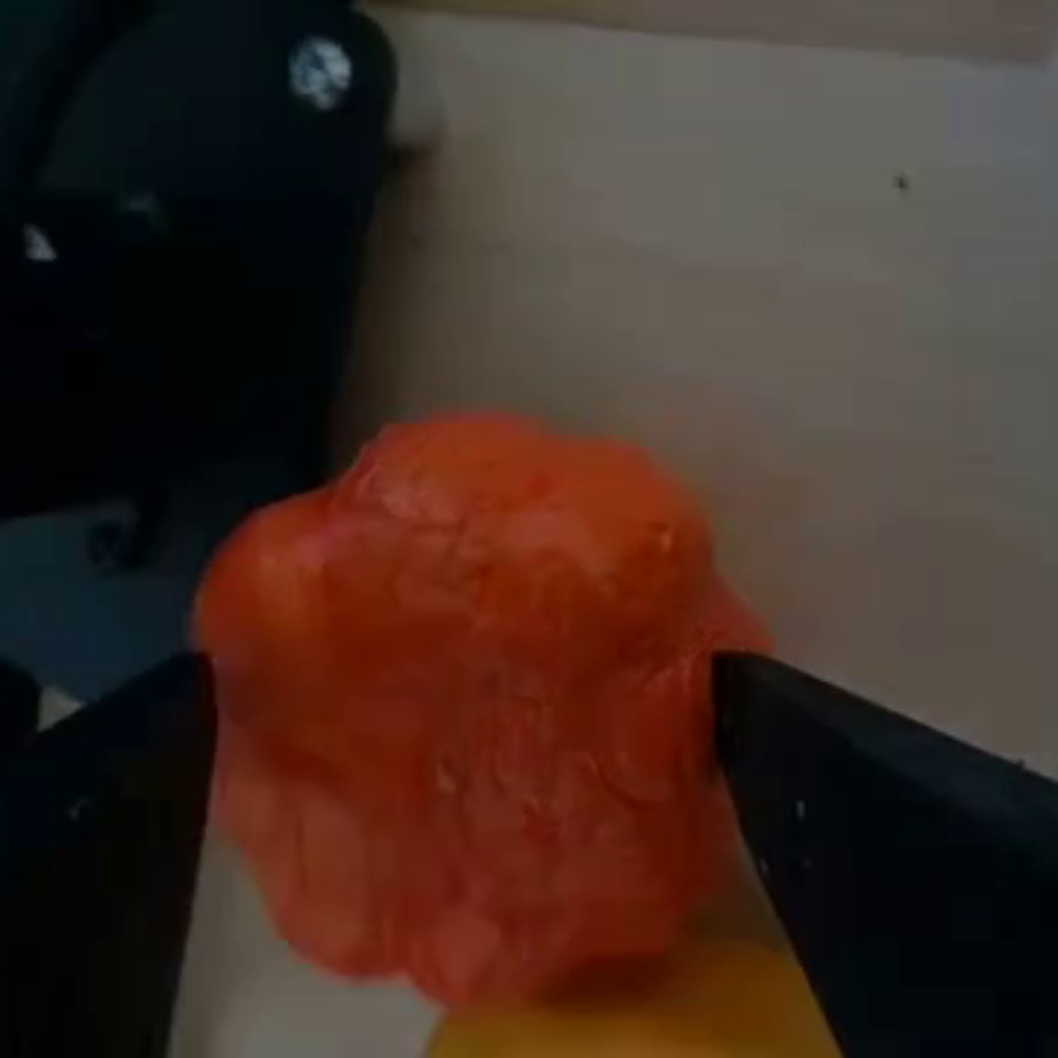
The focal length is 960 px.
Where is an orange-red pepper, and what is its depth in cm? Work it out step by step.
Position in the image: (454, 733)
Endpoints: (409, 982), (522, 420)
Size in the image = sqrt((522 - 409)**2 + (982 - 420)**2) = 573 px
True size ~ 7.1 cm
Depth = focal length * true size / size in the image = 960 * 7.1 / 573 = 11.9 cm
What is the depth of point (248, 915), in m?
0.21
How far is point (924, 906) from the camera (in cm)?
7.2
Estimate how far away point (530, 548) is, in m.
0.11
